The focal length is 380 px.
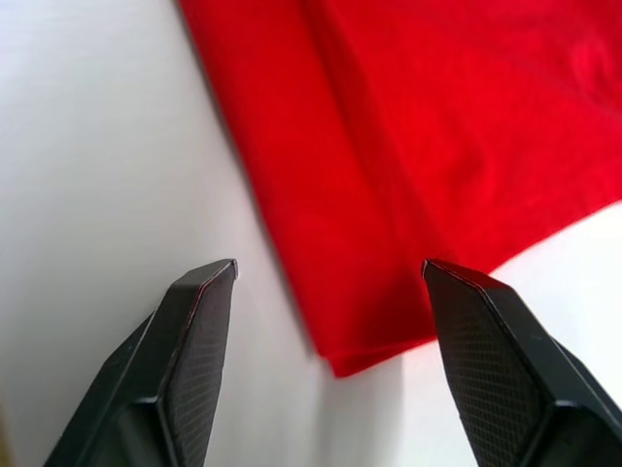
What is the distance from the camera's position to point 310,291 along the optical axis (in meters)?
0.102

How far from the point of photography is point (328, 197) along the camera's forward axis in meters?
0.110

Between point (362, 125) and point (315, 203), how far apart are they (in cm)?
3.4

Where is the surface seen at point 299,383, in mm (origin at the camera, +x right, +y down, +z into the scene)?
(-3, 39, 96)

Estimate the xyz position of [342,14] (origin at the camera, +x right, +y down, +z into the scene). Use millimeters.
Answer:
(10, -72, 125)

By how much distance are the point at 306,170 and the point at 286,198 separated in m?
0.011

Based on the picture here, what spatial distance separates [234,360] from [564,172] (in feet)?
0.435

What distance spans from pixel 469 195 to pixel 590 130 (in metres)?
0.068

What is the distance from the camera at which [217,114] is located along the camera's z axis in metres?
0.112

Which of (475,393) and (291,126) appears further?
(291,126)

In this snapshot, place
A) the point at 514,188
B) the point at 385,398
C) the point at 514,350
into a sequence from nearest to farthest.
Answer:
the point at 514,350 < the point at 385,398 < the point at 514,188

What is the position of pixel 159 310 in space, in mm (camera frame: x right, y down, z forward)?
(-28, 15, 70)

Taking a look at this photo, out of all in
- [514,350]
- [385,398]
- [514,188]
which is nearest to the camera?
[514,350]

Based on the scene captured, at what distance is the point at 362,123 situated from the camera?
12.3cm

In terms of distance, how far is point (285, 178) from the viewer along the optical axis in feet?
0.357

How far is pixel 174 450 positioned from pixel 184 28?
11.9cm

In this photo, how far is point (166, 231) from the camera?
0.098 meters

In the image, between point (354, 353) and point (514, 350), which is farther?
point (354, 353)

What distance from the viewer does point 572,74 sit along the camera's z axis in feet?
0.520

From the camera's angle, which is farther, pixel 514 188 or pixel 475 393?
pixel 514 188

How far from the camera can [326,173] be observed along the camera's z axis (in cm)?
11.3

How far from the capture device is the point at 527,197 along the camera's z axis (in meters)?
0.129

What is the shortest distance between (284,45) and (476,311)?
94 mm
